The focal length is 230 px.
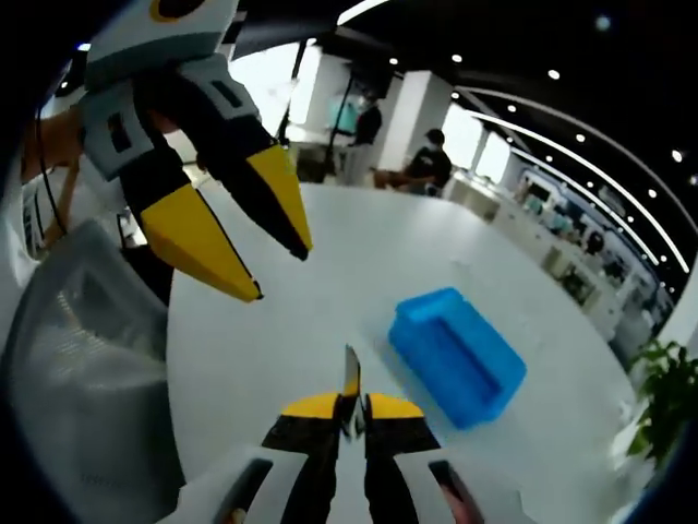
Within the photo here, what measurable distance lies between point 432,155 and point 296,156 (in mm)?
1601

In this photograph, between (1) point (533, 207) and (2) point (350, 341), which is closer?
(2) point (350, 341)

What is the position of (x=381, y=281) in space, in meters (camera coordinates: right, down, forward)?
(0.049, 0.004, 0.381)

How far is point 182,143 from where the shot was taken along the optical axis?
2.694 meters

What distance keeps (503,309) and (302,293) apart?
0.406 m

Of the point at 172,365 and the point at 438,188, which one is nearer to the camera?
the point at 172,365

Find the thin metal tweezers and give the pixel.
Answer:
[349,377]

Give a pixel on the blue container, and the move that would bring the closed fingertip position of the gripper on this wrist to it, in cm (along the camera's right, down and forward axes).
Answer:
[458,354], offset (14.6, 4.4, 16.3)

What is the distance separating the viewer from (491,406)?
0.692 feet

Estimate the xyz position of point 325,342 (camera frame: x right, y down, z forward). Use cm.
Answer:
(-3.0, 7.4, 26.1)

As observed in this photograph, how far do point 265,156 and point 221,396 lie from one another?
0.208 metres

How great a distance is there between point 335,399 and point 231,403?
147 mm

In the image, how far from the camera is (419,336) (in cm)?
23.9

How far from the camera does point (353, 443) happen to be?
17.5cm

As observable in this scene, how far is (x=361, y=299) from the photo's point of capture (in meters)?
0.334

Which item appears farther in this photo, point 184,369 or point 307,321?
point 307,321

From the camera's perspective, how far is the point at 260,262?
0.342 meters

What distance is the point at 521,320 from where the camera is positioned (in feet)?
1.311

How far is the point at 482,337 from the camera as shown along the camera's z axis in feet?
0.915
